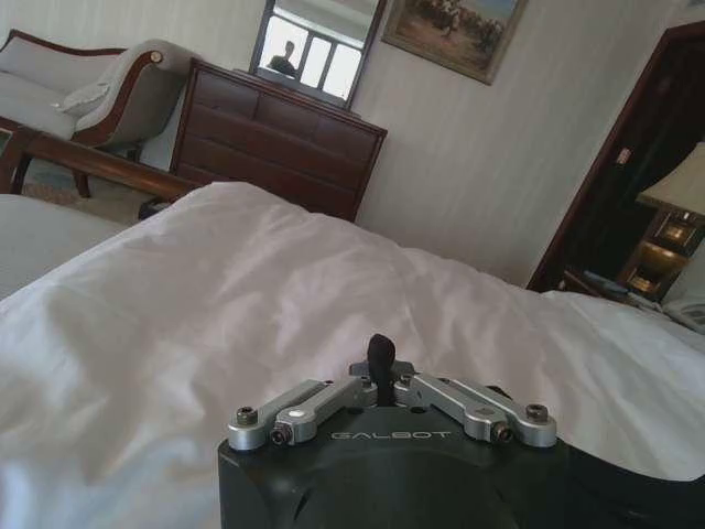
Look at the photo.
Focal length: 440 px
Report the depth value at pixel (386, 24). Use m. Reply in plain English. Roughly 2.75 m from the viewpoint.
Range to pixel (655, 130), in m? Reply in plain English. It's about 2.94 m away.
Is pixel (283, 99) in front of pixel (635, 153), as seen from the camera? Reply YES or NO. YES.
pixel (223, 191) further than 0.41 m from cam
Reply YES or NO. YES.
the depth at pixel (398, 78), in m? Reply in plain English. Depth: 2.88 m.
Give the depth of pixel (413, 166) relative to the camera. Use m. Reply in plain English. It's 3.10 m away.
